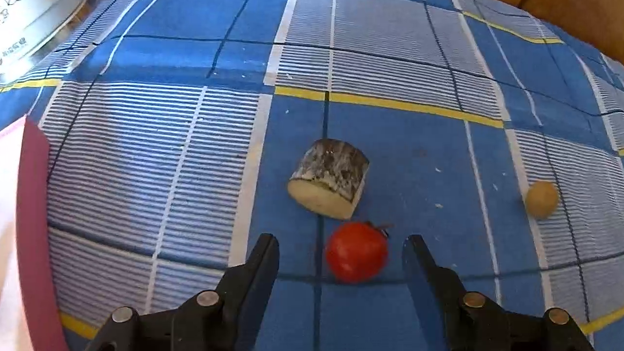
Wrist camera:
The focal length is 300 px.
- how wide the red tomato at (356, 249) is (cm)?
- 2.6 cm.
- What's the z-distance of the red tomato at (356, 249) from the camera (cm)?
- 11.6 cm.
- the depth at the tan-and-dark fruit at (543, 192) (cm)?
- 15.1 cm.
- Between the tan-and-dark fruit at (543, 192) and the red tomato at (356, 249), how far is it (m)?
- 0.123 m.
